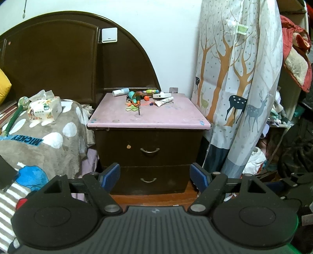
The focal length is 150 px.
Input: The dark nightstand at [109, 144] — depth?
Output: approximately 56.6 cm
Input: What distance is the tissue pack at [44, 110] from the camera at?
Output: approximately 42.3 cm
Input: Between the white tube at [163, 101] and the point at [179, 86], how much farther out is the latter?
Output: approximately 17.5 cm
